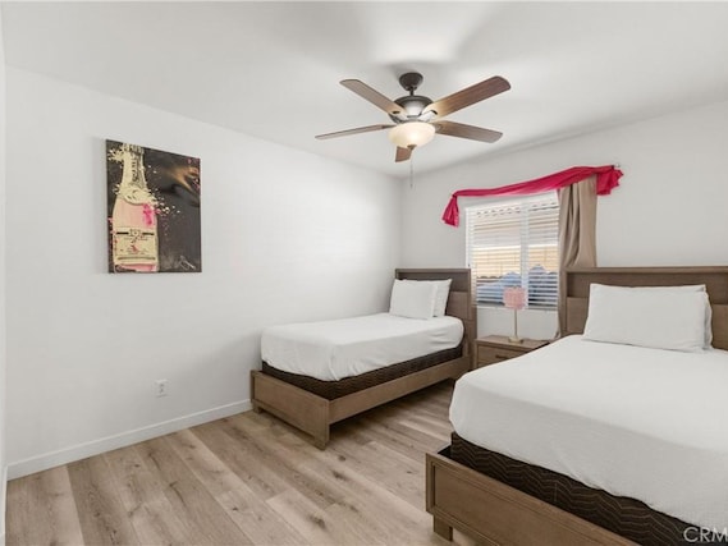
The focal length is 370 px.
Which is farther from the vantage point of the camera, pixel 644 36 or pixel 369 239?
pixel 369 239

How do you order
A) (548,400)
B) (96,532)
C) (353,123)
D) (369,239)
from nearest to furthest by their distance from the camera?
(548,400) < (96,532) < (353,123) < (369,239)

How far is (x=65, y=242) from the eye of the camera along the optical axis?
240 centimetres

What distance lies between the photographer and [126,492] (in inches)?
81.7

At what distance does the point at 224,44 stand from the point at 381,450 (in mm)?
2665

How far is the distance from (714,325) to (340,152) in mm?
3373

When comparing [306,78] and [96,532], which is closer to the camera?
[96,532]

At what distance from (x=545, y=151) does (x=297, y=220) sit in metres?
2.51

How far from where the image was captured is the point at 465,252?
4.24m

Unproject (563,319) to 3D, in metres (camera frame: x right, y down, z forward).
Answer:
(1.75, 0.40, 3.24)

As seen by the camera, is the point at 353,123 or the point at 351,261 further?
the point at 351,261

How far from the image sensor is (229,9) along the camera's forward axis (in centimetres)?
177

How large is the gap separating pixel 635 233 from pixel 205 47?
3397 mm

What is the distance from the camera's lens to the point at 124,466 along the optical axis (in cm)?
235

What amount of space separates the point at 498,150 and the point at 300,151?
200 centimetres

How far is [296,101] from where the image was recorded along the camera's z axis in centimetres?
269

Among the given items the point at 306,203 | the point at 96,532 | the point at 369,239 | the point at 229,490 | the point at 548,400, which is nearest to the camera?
the point at 548,400

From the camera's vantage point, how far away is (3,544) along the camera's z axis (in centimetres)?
164

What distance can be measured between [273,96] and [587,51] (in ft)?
6.47

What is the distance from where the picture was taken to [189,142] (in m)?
2.96

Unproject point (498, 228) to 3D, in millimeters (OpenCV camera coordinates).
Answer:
(1448, -483, 3990)

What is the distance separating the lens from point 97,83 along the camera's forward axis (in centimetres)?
244

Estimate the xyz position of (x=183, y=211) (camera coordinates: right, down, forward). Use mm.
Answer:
(-1409, -481, 2910)
